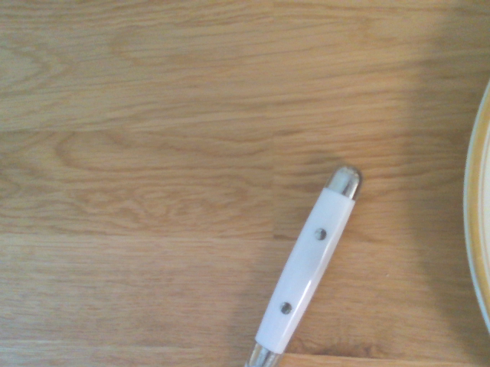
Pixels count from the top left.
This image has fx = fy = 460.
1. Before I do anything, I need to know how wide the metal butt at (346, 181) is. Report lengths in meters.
0.012 m
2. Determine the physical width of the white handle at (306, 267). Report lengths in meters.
0.015 m
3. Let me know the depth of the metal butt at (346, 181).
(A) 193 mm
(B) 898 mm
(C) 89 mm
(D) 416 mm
A
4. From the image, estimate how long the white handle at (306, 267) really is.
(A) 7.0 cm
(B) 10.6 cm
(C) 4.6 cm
A
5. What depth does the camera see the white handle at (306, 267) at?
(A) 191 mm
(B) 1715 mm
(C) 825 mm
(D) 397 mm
A
